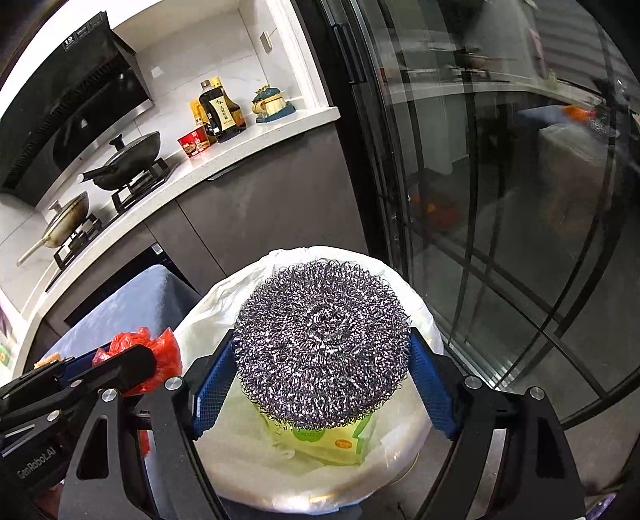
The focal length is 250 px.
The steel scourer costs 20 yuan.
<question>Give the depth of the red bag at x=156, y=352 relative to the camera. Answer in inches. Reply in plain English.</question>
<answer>I'd estimate 4.2 inches.</answer>
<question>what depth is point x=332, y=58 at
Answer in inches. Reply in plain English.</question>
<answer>Depth: 20.9 inches.</answer>
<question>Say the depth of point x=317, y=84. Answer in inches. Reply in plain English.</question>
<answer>23.7 inches or so.</answer>
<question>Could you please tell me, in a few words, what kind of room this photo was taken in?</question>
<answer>A home kitchen</answer>
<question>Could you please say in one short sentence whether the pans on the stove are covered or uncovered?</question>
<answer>The pans on the stove are covered with lids.</answer>
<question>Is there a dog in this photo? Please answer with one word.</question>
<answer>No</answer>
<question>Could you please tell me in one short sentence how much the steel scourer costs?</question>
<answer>The steel scourer costs 20 yuan.</answer>
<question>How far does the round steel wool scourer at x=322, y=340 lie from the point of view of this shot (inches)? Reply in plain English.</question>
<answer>3.8 inches from the camera.</answer>
